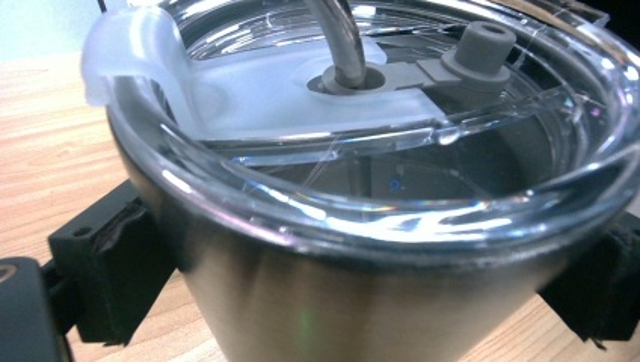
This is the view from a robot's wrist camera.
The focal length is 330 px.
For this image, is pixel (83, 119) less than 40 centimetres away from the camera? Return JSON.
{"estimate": true}

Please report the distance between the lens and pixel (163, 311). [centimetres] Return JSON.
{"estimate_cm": 18.3}

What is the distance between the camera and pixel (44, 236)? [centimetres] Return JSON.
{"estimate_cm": 21.3}

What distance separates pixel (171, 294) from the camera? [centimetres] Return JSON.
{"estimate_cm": 19.0}

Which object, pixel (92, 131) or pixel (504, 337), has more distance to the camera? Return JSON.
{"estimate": "pixel (92, 131)"}

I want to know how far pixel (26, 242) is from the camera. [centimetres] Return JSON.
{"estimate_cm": 20.9}

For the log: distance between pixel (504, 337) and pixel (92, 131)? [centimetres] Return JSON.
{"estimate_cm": 35.1}

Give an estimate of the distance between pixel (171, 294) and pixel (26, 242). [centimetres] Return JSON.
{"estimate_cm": 10.8}

